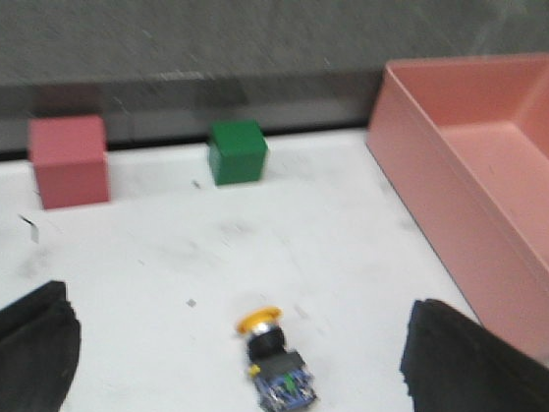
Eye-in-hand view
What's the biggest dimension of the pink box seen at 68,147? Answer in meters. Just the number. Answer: 0.080
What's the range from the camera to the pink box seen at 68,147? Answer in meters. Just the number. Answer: 0.416
